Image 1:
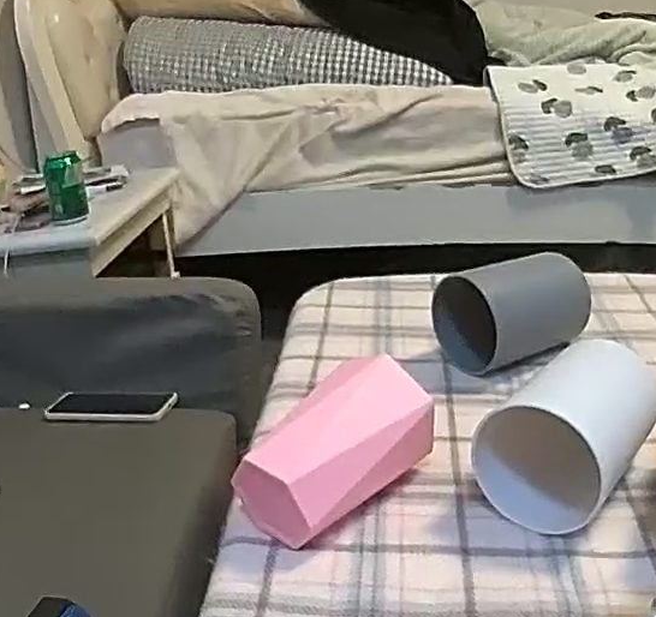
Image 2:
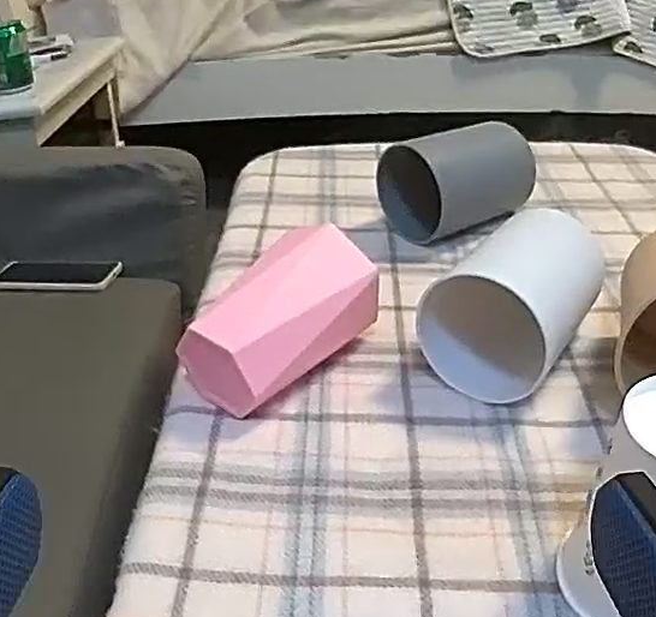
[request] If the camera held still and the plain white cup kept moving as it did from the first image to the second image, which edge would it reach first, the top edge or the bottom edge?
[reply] the top edge
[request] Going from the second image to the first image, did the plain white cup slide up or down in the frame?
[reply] down
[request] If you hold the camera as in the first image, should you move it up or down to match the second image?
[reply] down
